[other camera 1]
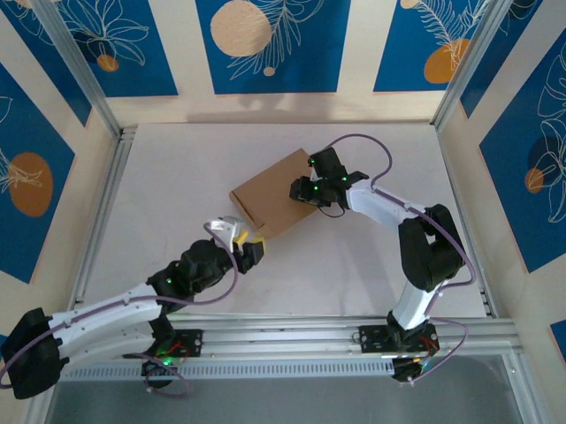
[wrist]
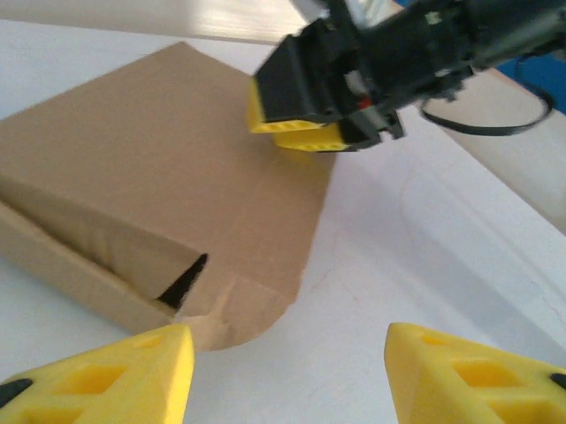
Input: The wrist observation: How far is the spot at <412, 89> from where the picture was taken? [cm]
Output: Close to 21.0 centimeters.
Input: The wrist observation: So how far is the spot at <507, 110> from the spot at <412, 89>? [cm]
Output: Around 53.5 centimeters.
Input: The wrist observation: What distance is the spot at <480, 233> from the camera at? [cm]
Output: Depth: 47.1 centimeters.
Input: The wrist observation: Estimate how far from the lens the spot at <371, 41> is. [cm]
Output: 20.9 centimeters, roughly.
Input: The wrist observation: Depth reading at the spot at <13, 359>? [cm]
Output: I'd estimate 20.8 centimeters.
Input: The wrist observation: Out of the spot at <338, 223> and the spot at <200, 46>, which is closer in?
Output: The spot at <338, 223> is the nearer one.
